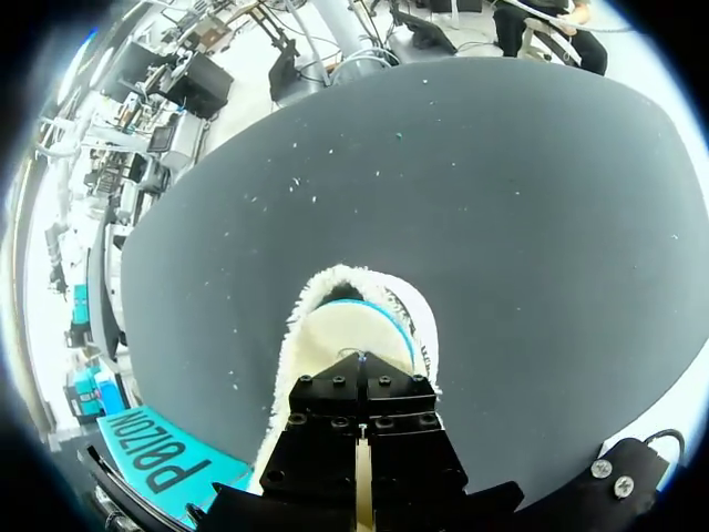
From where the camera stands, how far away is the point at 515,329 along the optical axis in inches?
4.72

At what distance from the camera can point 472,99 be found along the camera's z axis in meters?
0.13

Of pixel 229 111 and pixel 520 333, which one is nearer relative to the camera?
pixel 520 333

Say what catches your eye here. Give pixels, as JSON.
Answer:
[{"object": "teal shoebox", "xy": [166, 467]}]

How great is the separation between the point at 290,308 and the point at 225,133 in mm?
1764

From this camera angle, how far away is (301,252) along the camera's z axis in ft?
0.54

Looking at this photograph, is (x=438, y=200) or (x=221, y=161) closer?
(x=438, y=200)

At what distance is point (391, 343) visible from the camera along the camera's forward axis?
10.8cm

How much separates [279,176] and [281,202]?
0.081 ft

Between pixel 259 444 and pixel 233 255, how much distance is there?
7.64 inches

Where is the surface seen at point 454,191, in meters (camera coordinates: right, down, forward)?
(0.060, -0.052, 0.135)

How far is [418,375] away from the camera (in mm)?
88

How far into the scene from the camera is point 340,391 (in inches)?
3.04

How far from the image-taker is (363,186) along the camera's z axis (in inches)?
6.04

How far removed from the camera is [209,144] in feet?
4.29

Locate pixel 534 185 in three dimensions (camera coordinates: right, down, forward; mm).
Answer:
(116, -58, 118)

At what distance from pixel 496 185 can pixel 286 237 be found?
0.506ft
